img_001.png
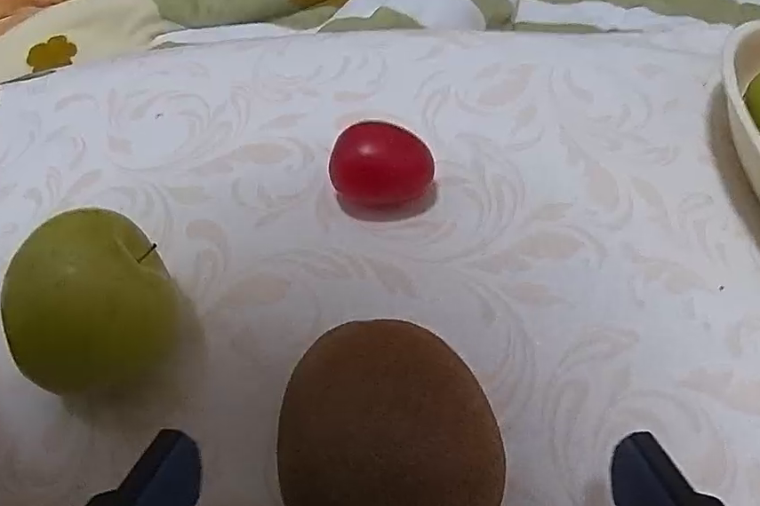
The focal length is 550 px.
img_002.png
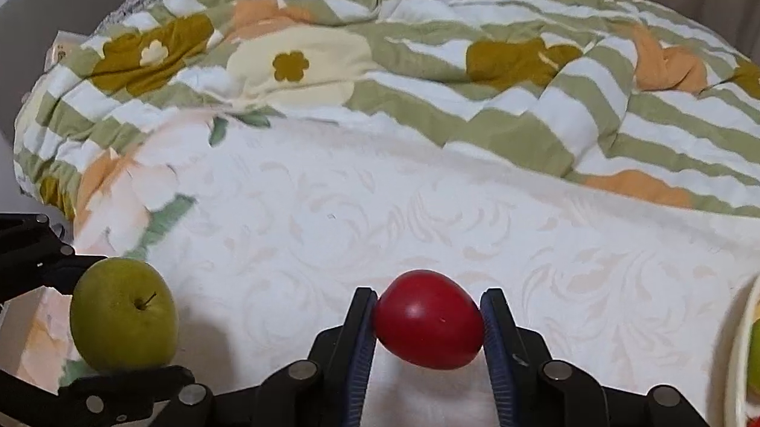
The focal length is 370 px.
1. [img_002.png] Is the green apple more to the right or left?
left
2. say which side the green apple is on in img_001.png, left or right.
left
